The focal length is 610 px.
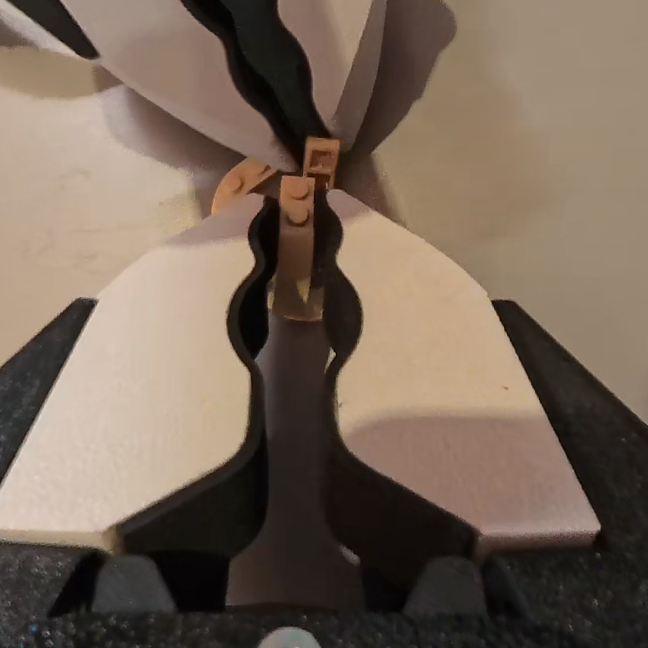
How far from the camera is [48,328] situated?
0.287ft

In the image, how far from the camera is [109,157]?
0.531 feet

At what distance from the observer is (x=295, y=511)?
5.84 inches

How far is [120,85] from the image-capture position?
0.539 feet

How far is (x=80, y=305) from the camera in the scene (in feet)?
0.302

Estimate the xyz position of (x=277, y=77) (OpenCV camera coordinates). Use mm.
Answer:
(-14, -70, 161)

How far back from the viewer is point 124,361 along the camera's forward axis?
0.272 feet

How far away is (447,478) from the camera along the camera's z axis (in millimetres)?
72

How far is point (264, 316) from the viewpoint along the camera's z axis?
4.28 inches

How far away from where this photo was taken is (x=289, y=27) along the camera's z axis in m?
0.117
